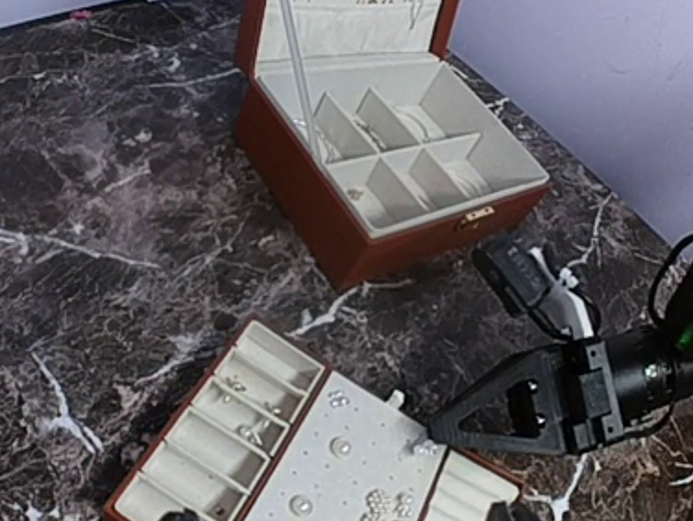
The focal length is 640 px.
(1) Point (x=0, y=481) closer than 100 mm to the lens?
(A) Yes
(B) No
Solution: B
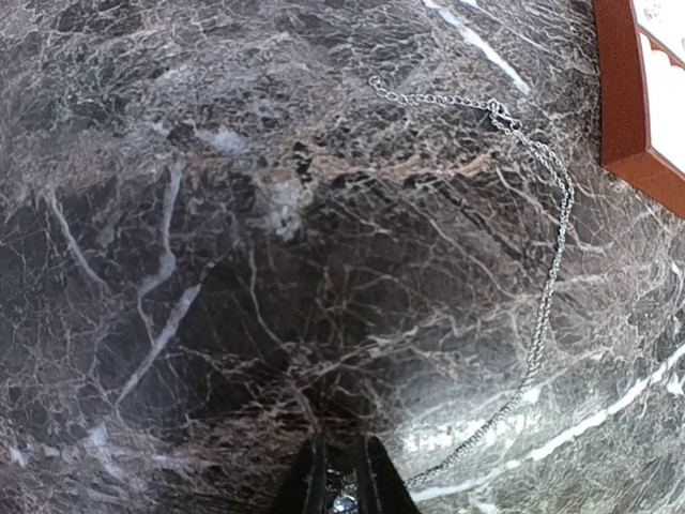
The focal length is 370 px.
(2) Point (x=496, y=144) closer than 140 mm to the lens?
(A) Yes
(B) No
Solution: A
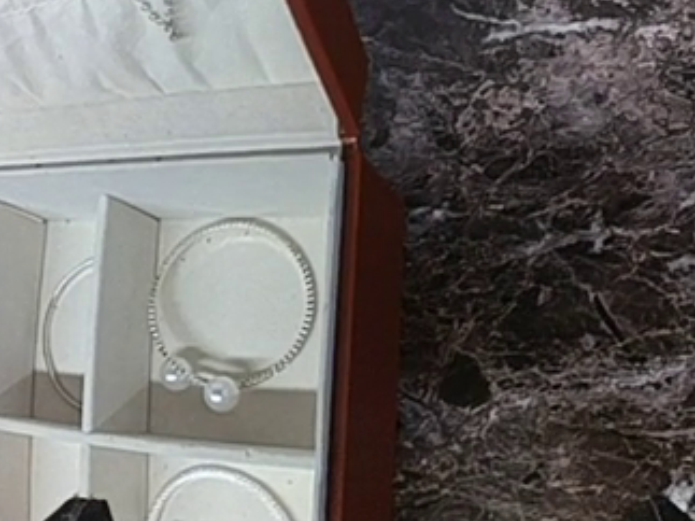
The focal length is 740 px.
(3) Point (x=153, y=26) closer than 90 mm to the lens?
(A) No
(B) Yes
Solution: A
